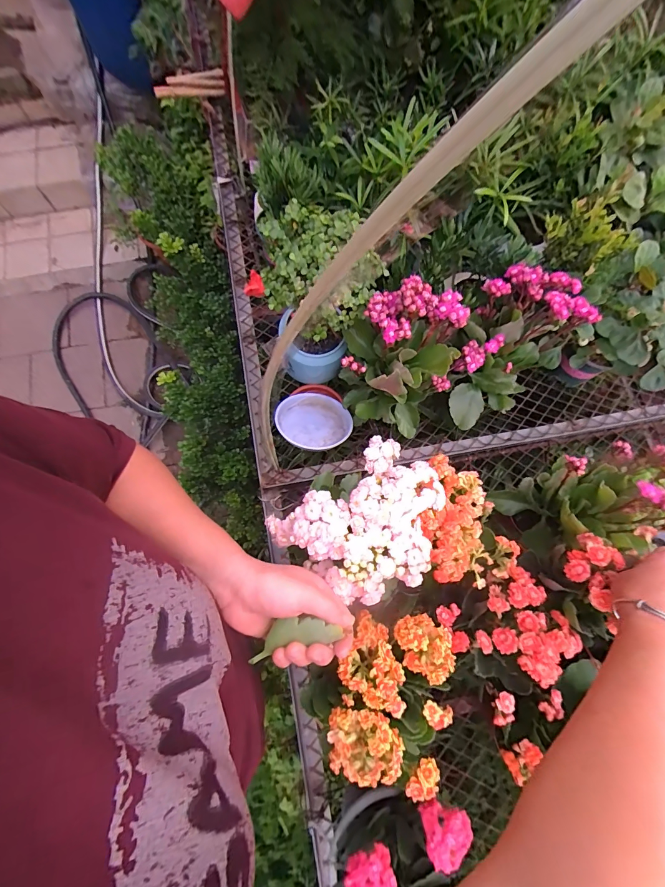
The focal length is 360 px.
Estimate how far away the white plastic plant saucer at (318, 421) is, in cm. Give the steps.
Opposite edges: (274, 422), (353, 422)
Real size ≈ 15.0 cm
Size in pixels = 353 − 274 = 79 px
Distance = focal length × real size ÷ size in pixels = 360 × 15.0 ÷ 79 = 68.4 cm
